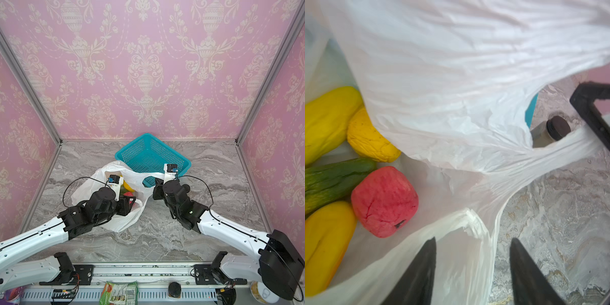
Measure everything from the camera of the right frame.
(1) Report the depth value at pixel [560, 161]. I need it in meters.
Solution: 0.131
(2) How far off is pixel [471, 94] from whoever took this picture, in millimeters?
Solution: 80
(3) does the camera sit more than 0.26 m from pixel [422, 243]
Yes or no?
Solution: no
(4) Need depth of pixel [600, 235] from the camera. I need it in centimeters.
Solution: 35.6
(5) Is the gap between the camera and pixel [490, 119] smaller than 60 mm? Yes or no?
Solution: no
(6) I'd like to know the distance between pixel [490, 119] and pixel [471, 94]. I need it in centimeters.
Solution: 2.0
